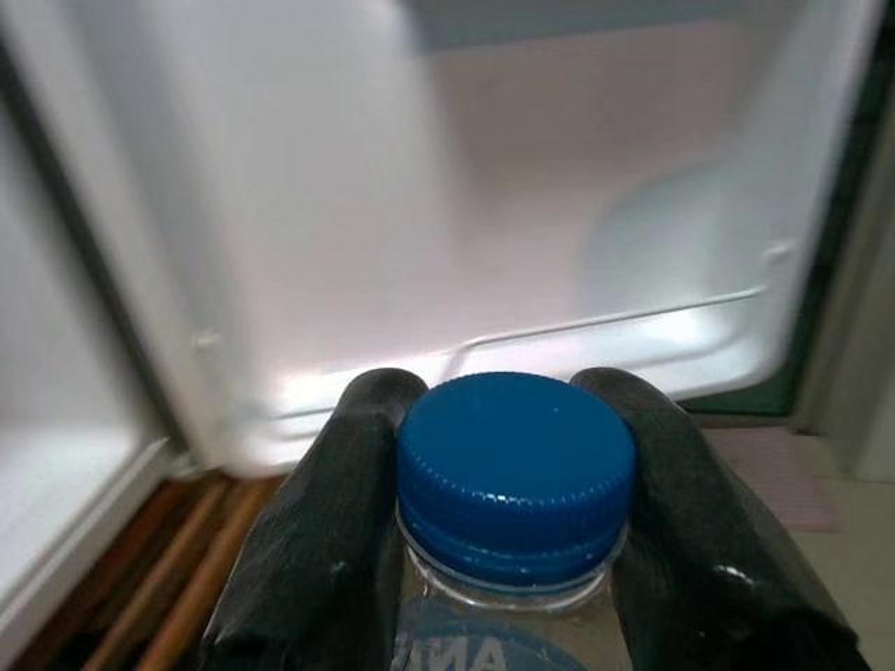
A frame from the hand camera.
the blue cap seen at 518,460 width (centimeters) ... 2.7
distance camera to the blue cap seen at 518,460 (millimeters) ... 65
